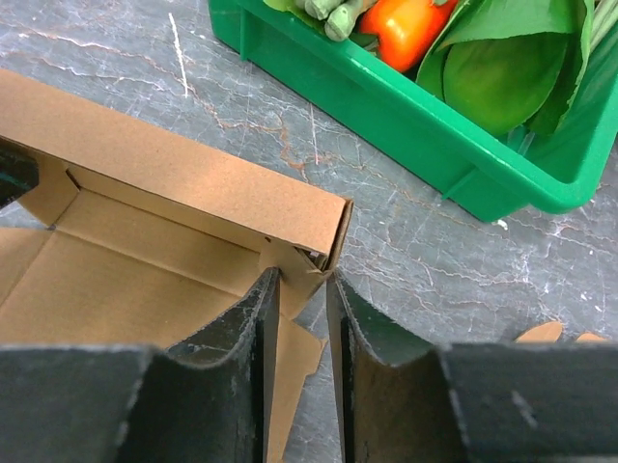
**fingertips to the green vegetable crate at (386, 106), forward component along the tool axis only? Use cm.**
9.5

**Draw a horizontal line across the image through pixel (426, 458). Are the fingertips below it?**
no

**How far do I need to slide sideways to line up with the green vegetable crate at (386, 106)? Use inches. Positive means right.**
+1.8

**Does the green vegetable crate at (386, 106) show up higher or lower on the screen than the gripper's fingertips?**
higher

